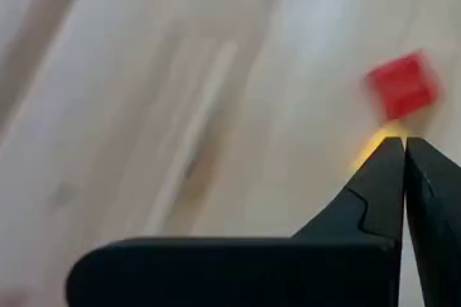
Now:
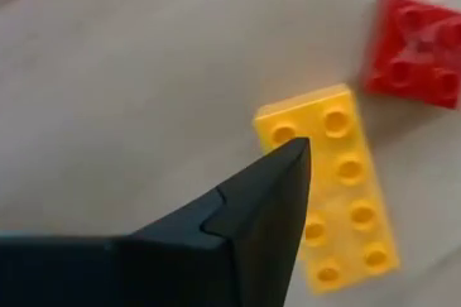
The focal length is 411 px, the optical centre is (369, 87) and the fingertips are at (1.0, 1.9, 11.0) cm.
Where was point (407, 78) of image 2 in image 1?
[404, 104]
